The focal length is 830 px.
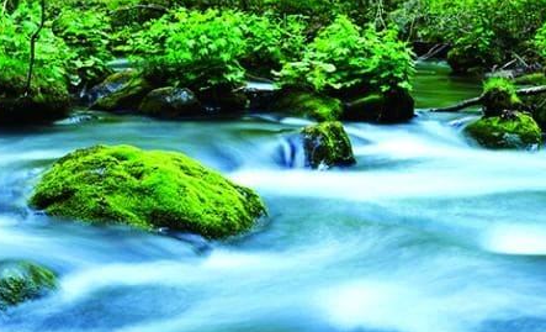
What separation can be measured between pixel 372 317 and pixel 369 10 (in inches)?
391

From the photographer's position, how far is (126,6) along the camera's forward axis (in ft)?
41.8

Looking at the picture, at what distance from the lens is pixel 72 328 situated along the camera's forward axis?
4.29 meters

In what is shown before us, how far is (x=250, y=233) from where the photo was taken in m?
5.94

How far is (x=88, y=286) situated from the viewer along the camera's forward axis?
15.6 feet

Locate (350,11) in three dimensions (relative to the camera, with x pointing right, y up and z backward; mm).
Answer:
(1399, 2779, -14886)

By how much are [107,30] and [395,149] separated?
5.69m

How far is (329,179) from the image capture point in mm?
7558

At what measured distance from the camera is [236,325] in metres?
4.38

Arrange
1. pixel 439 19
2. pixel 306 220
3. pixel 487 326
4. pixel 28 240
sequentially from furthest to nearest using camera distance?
1. pixel 439 19
2. pixel 306 220
3. pixel 28 240
4. pixel 487 326

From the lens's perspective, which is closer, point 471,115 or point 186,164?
point 186,164

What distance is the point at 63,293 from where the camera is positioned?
15.1ft

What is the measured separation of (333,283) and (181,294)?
0.94 m

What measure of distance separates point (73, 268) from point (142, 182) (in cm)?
99

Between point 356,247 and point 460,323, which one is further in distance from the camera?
point 356,247

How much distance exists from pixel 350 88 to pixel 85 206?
17.3 feet

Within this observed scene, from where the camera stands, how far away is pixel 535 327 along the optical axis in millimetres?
4332

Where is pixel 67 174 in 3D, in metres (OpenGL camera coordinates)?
(-1.47, -0.06, -5.96)

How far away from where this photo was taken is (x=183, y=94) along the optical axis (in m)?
9.71

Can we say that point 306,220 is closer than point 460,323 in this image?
No

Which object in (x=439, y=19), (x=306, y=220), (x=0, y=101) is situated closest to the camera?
(x=306, y=220)

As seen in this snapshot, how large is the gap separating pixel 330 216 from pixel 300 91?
3.87 meters

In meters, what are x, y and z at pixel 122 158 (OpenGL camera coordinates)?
(-1.04, 0.05, -5.81)
